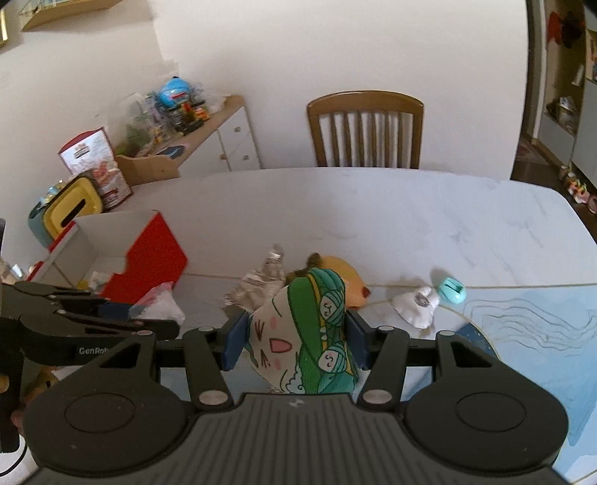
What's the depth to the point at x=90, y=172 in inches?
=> 23
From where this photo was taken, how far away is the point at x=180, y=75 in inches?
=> 41
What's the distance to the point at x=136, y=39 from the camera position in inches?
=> 31
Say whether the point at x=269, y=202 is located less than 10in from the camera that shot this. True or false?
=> False
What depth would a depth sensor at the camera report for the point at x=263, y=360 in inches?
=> 5
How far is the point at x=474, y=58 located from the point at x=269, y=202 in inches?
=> 41
